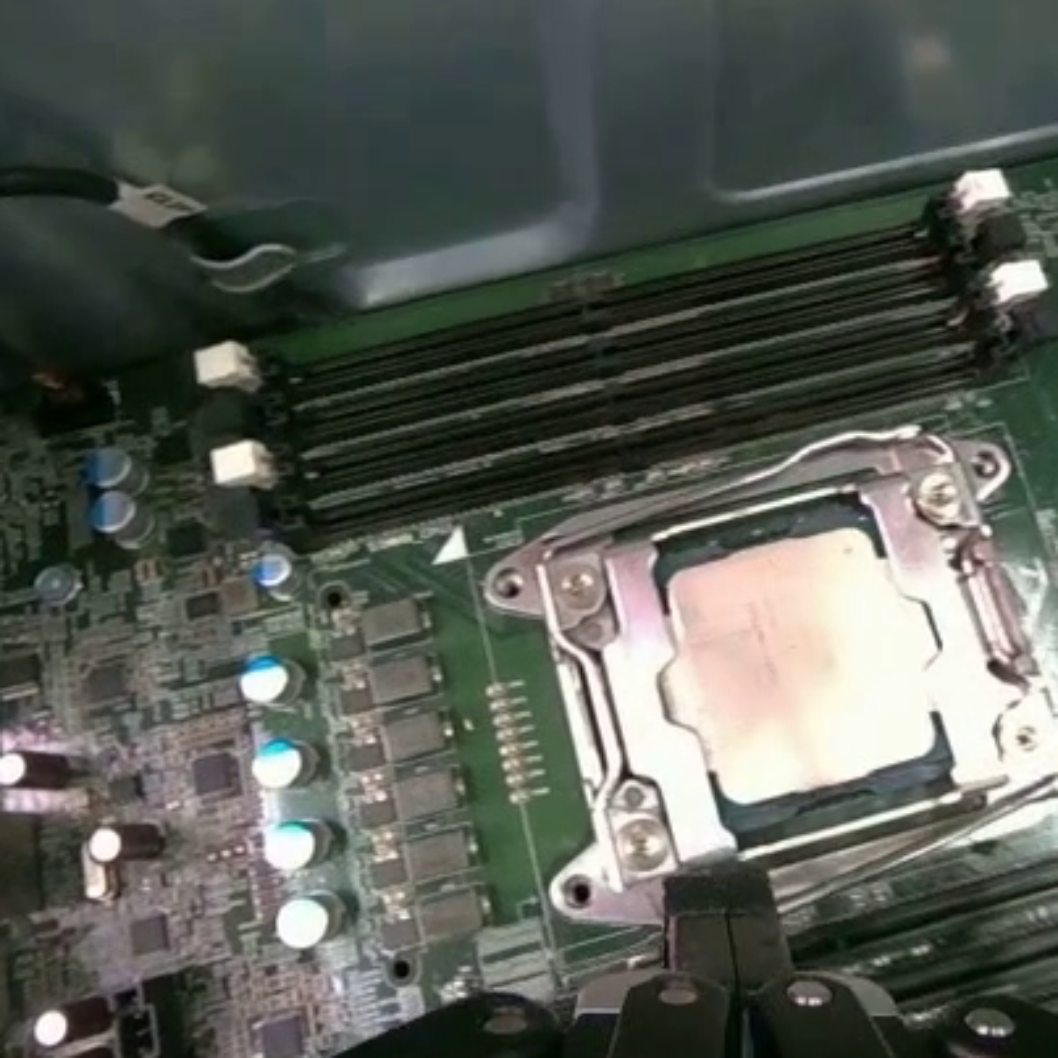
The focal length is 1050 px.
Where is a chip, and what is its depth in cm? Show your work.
Pixel: (408, 676)
Opposite edges: (371, 687), (435, 671)
Apparent span = √((435 − 371)² + (687 − 671)²) = 66 px
Actual span ≈ 1.2 cm
Distance = focal length × actual span ÷ apparent span = 1050 × 1.2 ÷ 66 = 19.1 cm
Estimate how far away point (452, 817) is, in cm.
18.1
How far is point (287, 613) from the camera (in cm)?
19.3
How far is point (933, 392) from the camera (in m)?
0.204
